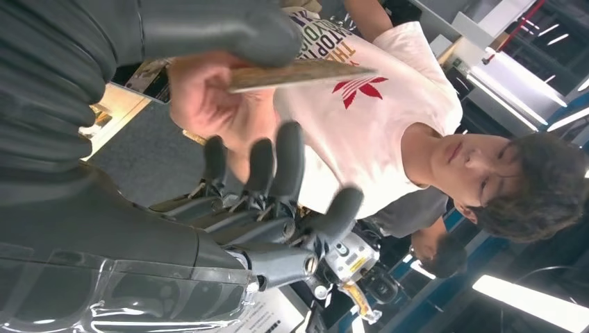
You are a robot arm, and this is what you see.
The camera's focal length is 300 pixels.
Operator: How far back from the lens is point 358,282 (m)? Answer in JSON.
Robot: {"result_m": 1.93}
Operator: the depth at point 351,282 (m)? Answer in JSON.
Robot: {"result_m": 1.86}
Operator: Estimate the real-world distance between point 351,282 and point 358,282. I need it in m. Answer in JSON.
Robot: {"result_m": 0.10}
